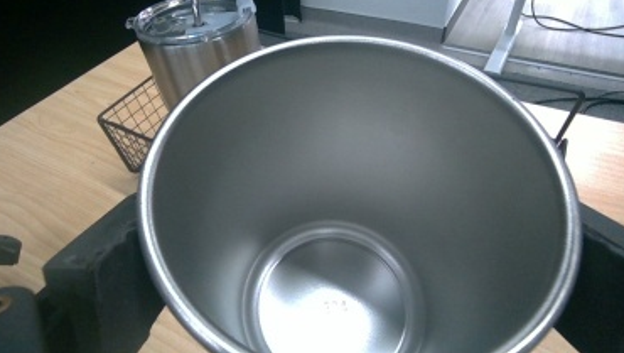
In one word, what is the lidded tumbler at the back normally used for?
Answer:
Drinking
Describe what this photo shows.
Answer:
A dark gripper is around an open, empty metal cup, which is seen from above and fills much of the view. Behind it, a metal tumbler with a clear lid and a straw stands in a black wire basket on a light wooden surface. Part of the floor and some dark cables are visible in the background.
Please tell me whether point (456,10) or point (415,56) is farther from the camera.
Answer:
point (456,10)
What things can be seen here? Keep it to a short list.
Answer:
Metal cup, lidded tumbler, wire basket, wooden table, gripper, cables
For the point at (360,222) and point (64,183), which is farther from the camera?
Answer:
point (64,183)
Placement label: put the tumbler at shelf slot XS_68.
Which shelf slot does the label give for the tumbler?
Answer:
The label gives shelf slot XS_68.
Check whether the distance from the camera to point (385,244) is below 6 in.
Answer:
yep
